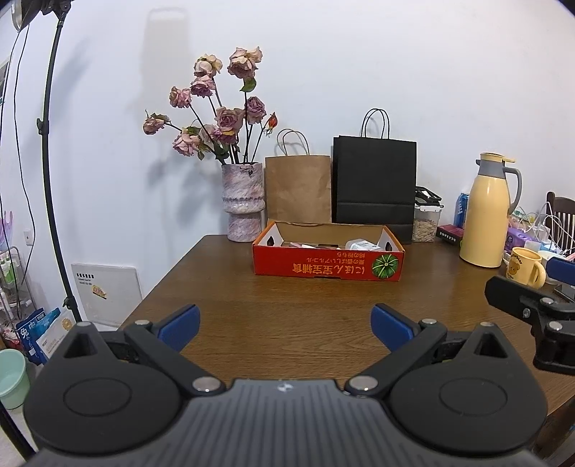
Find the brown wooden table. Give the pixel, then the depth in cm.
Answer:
(288, 316), 42.7 cm

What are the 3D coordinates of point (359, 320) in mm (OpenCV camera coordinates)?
(120, 131, 412)

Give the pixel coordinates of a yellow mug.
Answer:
(523, 268)

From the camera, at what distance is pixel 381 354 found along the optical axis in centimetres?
32.8

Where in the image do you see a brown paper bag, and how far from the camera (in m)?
(298, 189), 0.800 m

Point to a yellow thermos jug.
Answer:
(485, 223)

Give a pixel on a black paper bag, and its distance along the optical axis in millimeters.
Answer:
(374, 187), 747 millimeters

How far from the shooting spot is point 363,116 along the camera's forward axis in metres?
0.783

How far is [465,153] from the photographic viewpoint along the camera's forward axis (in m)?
0.795

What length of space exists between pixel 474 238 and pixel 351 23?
2.604 feet

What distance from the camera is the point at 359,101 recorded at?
768 millimetres

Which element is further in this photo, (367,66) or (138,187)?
(138,187)

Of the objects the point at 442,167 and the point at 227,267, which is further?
the point at 442,167

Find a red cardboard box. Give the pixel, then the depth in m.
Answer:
(327, 268), 0.553 m

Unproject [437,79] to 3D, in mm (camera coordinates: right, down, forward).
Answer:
(540, -572, 719)

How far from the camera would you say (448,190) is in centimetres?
84.3

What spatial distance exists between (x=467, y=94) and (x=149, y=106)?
116.9 cm

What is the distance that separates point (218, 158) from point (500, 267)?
86.4 cm

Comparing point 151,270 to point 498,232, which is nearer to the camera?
point 498,232

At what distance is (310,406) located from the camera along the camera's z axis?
0.052 meters

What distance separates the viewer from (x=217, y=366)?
312mm

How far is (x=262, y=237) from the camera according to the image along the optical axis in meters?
0.630

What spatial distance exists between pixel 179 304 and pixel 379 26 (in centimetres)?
103.2
